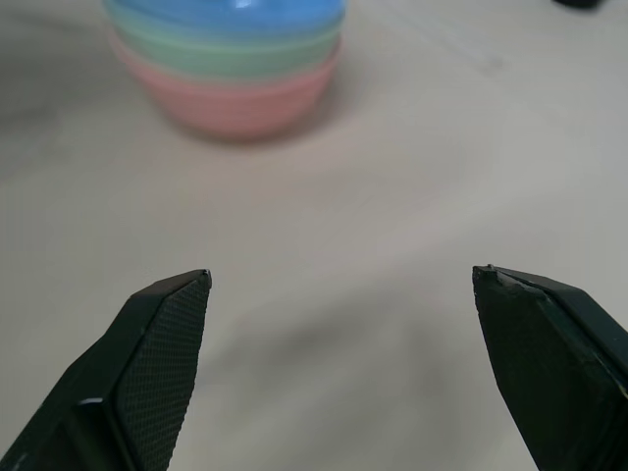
Which of point column 515, row 409 and point column 325, row 46 is the camera farther from?
point column 325, row 46
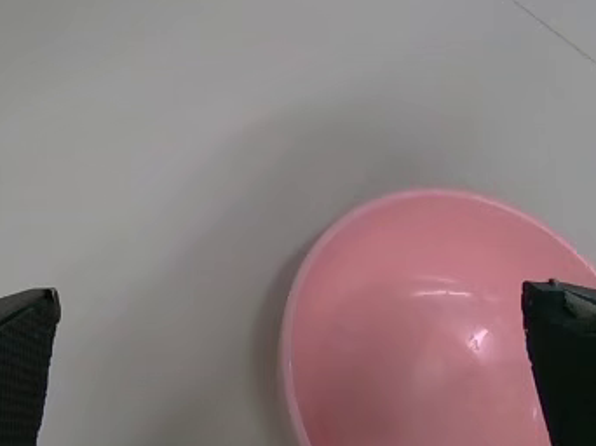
Which of point column 75, row 122 and point column 469, row 82 is the camera farther from?
point column 469, row 82
